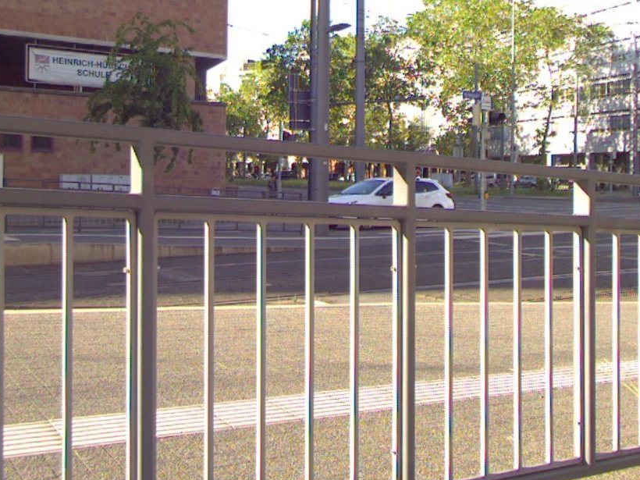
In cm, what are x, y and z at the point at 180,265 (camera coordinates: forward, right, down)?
(1072, -196, 34)

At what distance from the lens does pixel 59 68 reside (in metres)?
29.3

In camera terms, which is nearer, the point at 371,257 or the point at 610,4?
the point at 371,257

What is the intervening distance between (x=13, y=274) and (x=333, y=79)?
60430 mm

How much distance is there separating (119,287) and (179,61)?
62.8 ft

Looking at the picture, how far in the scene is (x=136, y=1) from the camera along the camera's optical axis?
101ft

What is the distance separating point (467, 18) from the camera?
6478 cm

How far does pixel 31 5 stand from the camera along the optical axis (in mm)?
28176

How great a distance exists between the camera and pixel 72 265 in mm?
10753

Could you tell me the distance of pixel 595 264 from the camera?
12.1 meters

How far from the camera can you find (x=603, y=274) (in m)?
10.9

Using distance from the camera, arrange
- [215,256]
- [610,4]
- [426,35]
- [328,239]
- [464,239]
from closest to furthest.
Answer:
1. [215,256]
2. [328,239]
3. [464,239]
4. [426,35]
5. [610,4]

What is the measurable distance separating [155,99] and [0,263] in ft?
48.7

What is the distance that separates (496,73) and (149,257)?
56630mm

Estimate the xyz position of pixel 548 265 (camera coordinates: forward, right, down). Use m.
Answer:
(11.73, 3.33, 0.34)

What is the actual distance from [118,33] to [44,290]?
18285 mm

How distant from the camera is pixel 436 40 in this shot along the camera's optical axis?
2746 inches

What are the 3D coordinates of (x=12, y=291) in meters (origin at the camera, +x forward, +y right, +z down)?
(8.20, -3.34, 0.54)

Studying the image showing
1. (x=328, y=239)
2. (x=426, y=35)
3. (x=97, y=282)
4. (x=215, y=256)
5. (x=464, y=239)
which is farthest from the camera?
(x=426, y=35)

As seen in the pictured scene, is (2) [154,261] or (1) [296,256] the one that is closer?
(2) [154,261]

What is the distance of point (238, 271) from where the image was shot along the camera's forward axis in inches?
411

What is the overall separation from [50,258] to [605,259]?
28.6 ft
